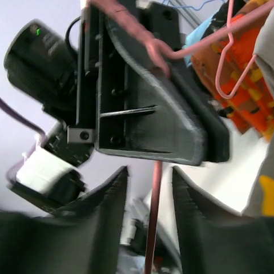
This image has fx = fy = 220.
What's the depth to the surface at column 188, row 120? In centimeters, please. 8.0
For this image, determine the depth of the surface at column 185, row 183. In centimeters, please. 10.8
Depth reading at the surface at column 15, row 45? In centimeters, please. 19.7
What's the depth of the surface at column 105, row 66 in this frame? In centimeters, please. 13.8
